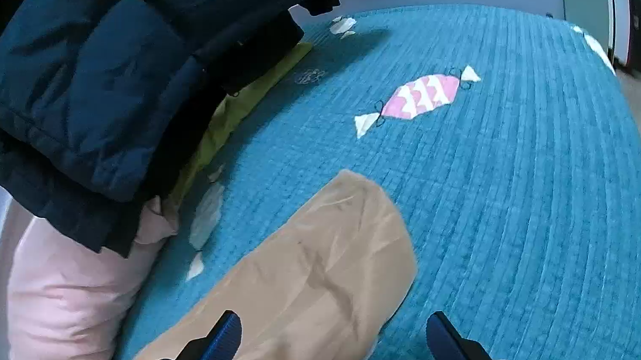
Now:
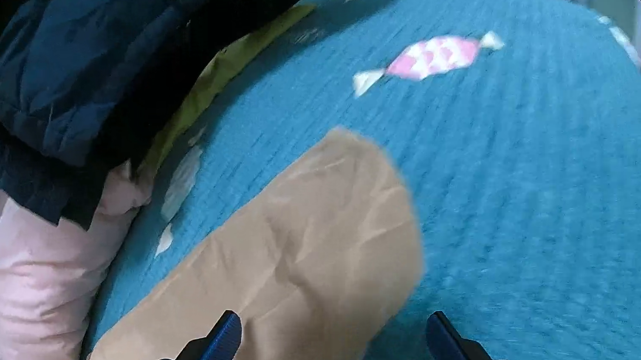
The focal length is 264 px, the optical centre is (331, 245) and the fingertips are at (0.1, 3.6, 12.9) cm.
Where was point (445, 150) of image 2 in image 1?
[431, 181]
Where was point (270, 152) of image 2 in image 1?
[290, 188]
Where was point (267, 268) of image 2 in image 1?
[301, 277]
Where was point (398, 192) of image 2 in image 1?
[395, 216]
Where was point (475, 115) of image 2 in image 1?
[457, 147]
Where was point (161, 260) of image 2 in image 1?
[193, 284]
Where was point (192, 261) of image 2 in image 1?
[229, 280]
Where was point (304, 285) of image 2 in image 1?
[332, 288]
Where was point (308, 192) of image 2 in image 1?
[329, 220]
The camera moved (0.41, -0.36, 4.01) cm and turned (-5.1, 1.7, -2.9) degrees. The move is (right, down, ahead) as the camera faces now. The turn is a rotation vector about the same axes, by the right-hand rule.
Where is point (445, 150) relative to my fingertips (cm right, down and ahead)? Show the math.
Match in image 1: (431, 181)
Lens distortion: too large to triangulate
Depth: about 13.5 cm
Right of the camera: about 6.6 cm
Down from the camera: about -5.5 cm
Offset = (right, down, depth) - fingertips = (6.6, -5.5, 13.5) - (0.1, 3.6, 12.9) = (6.5, -9.1, 0.6) cm
Between the fingers? no
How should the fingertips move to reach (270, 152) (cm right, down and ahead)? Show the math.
Match in image 1: (290, 188)
Lens distortion: too large to triangulate
Depth: about 19.2 cm
Right of the camera: about -4.7 cm
Down from the camera: about -7.3 cm
Offset = (right, down, depth) - fingertips = (-4.7, -7.3, 19.2) - (0.1, 3.6, 12.9) = (-4.8, -10.9, 6.3) cm
Between the fingers? no
